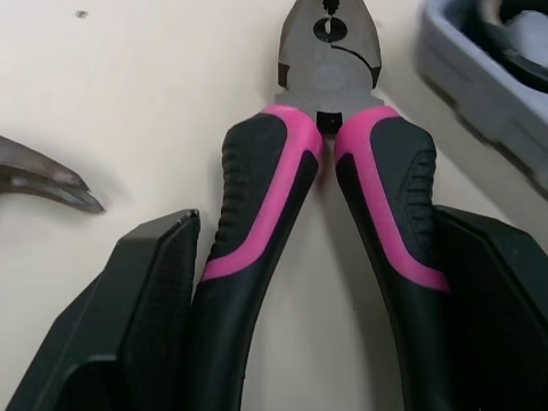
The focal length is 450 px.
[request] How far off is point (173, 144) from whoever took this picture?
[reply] 12.3 cm
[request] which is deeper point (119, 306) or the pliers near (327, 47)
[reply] The pliers near (327, 47)
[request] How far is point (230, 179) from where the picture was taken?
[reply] 9.6 cm
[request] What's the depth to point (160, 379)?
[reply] 7.0 cm
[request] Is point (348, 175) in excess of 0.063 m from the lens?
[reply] Yes
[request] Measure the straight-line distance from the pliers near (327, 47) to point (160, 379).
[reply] 9.3 cm
